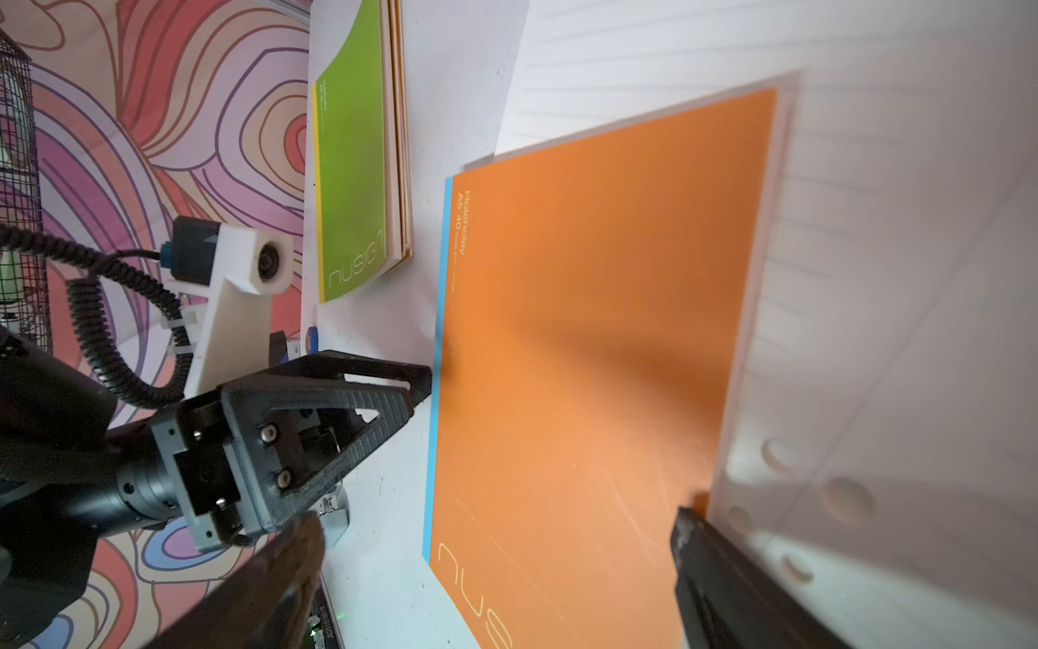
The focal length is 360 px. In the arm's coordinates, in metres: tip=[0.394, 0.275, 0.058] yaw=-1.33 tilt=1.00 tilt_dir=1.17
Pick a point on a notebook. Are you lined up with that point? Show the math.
Notebook: at (607, 233)
Going straight down, the gripper lands at: (605, 493)
Offset right in the image ≈ 0.003 m
Offset up in the image ≈ 0.081 m
Image right, in the arm's axes = (cos(yaw), sin(yaw)) = (cos(-1.33), sin(-1.33)) = (0.238, -0.971)
Image up, in the arm's axes = (-sin(yaw), cos(yaw)) = (0.971, 0.238)
Move = offset right × image right + offset up × image up = 0.003 × (0.238, -0.971) + 0.081 × (0.971, 0.238) = (0.079, 0.016) m
Goal = tip + move = (0.394, 0.275) + (0.079, 0.016) = (0.473, 0.291) m
Length of the move = √(0.079² + 0.016²) = 0.081 m
Lined up (within 0.02 m)? 0.081 ≥ 0.02, so no
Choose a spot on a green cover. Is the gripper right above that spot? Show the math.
Green cover: at (347, 88)
Going straight down, the gripper lands at: (605, 493)
Offset right in the image ≈ -0.246 m
Offset up in the image ≈ 0.253 m
Image right, in the arm's axes = (cos(yaw), sin(yaw)) = (cos(-1.33), sin(-1.33)) = (0.238, -0.971)
Image up, in the arm's axes = (-sin(yaw), cos(yaw)) = (0.971, 0.238)
Move = offset right × image right + offset up × image up = -0.246 × (0.238, -0.971) + 0.253 × (0.971, 0.238) = (0.187, 0.299) m
Goal = tip + move = (0.394, 0.275) + (0.187, 0.299) = (0.581, 0.574) m
Length of the move = √(0.187² + 0.299²) = 0.353 m
Lined up (within 0.02 m)? 0.353 ≥ 0.02, so no
